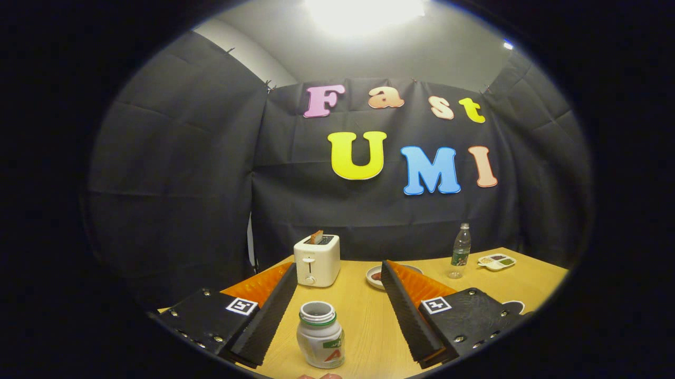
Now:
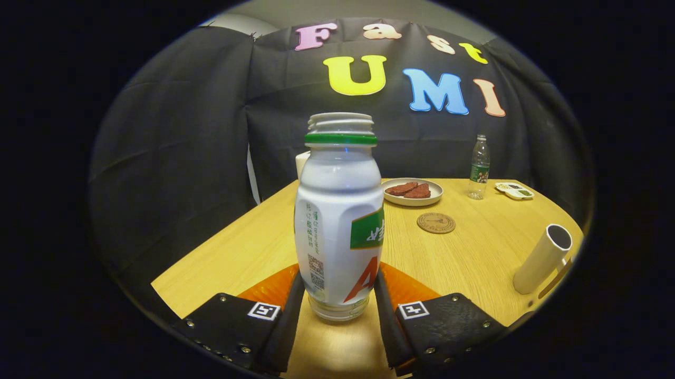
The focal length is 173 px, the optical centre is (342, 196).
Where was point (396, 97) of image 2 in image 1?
[392, 180]
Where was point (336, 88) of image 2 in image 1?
[337, 170]
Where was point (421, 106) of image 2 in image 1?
[414, 189]
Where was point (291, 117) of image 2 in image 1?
[294, 193]
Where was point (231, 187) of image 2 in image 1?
[229, 248]
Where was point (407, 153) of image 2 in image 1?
[397, 236]
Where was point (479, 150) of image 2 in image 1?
[461, 239]
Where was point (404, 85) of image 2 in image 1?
[401, 166]
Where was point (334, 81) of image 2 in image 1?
[336, 162]
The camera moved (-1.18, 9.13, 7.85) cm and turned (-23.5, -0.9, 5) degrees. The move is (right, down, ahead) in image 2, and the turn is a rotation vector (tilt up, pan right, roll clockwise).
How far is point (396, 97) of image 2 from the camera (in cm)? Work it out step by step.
Match in image 1: (392, 180)
Lens distortion: too large to triangulate
Estimated depth: about 62.7 cm
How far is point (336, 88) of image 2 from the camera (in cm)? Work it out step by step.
Match in image 1: (337, 170)
Lens distortion: too large to triangulate
Estimated depth: about 63.0 cm
